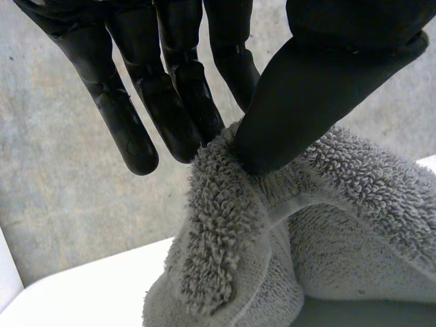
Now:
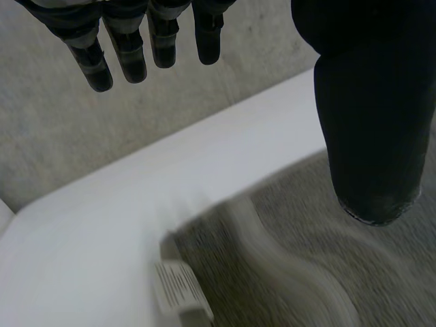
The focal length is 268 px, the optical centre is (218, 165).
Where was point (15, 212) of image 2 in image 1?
[25, 286]
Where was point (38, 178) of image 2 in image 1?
[57, 254]
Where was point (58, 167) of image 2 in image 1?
[78, 246]
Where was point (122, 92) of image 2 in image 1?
[154, 184]
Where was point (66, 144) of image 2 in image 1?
[92, 225]
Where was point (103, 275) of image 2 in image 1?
out of view
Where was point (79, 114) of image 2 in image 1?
[111, 199]
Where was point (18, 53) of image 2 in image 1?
[77, 143]
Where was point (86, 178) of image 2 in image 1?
[101, 262]
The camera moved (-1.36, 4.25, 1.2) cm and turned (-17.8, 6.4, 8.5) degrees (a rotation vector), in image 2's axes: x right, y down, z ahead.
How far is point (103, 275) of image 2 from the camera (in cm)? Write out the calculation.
Match in image 1: out of view, so can't triangulate
Estimated depth ≈ 31.6 cm
